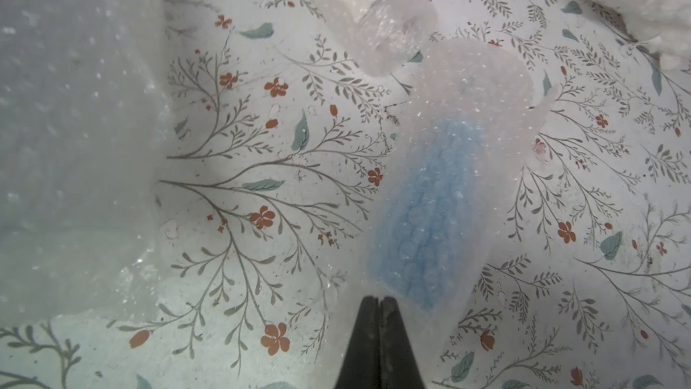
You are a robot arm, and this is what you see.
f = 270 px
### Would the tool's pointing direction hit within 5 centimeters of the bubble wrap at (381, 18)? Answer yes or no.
no

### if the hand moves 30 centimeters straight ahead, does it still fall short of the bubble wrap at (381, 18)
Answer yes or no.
no

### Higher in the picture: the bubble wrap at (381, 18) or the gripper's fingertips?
the bubble wrap at (381, 18)

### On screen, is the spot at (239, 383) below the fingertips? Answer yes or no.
yes

